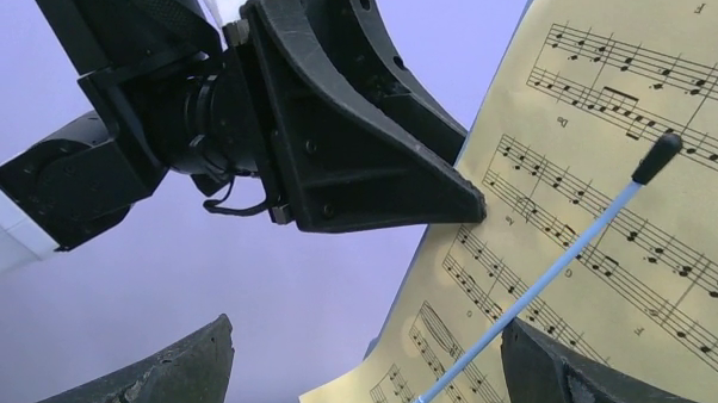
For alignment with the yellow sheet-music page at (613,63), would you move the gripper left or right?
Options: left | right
right
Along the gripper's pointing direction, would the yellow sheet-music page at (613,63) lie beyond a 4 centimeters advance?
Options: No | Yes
Yes
